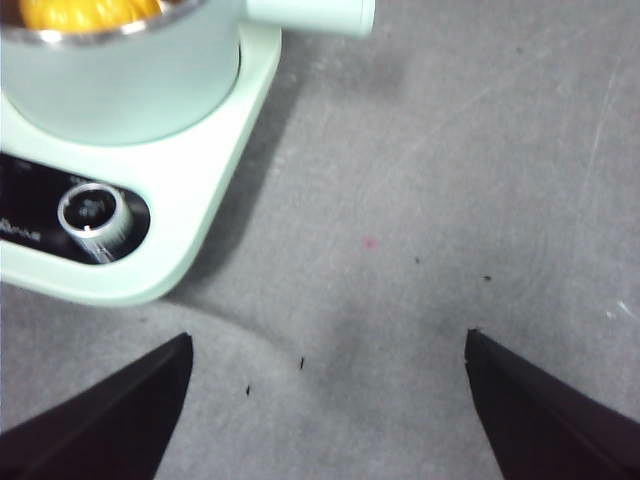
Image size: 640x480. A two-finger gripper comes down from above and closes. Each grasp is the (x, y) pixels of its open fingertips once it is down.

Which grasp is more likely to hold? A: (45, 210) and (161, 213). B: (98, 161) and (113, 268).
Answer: A

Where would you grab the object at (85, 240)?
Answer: [[41, 226], [160, 217]]

